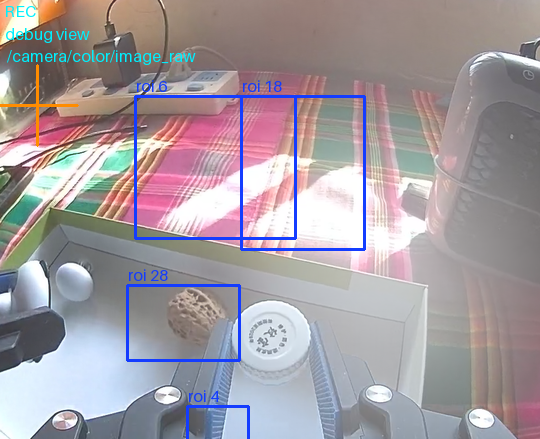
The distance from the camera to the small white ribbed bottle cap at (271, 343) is 0.11 m.
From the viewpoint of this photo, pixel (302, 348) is 0.10 m away.
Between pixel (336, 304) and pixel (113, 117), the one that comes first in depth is pixel (336, 304).
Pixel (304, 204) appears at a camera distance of 0.24 m.
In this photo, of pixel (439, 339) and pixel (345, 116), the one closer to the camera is pixel (439, 339).
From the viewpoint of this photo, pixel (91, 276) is 0.18 m away.
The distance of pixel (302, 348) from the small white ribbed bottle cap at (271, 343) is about 0.01 m.
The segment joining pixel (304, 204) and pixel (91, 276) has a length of 0.15 m.
